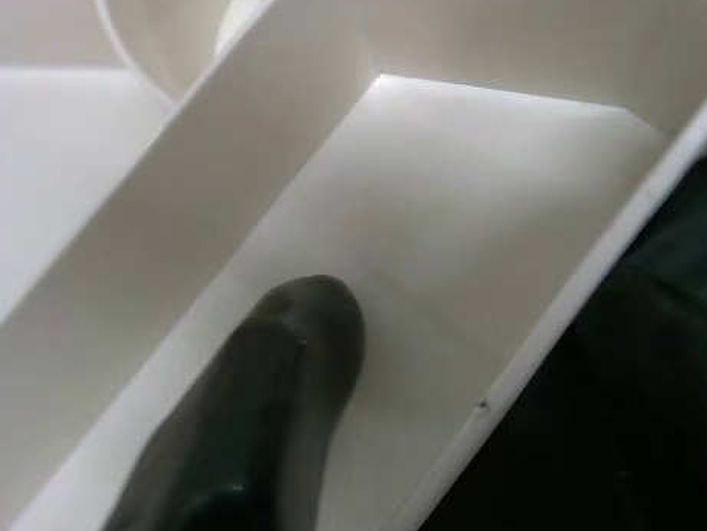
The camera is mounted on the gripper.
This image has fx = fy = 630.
Operator: Point [114, 444] is less than 50 millimeters from camera, true? Yes or no?
Robot: No.
Operator: Judge whether point [408, 272] lies more than 40 millimeters away from the camera. Yes or no?
Robot: Yes.
Operator: How much more distant from the viewpoint is point [43, 458] than point [680, 149]? No need to be exact.
Robot: Along the viewing axis, point [43, 458] lies beyond point [680, 149] by 53 millimeters.
Operator: What depth would a depth sensor at the camera report for point [453, 109]? No need to be exact.
Robot: Looking through the camera, point [453, 109] is about 115 millimeters away.
Operator: distance between point [680, 149] and point [114, 444]? No need to be exact.
Robot: The distance separating point [680, 149] and point [114, 444] is roughly 94 millimeters.
Operator: What depth does the camera see point [347, 135] at? No need to be exact.
Robot: Point [347, 135] sits 122 millimeters from the camera.
Operator: Quick one: depth of point [407, 327]? No need to be exact.
Robot: From the viewpoint of this photo, point [407, 327] is 105 millimeters away.
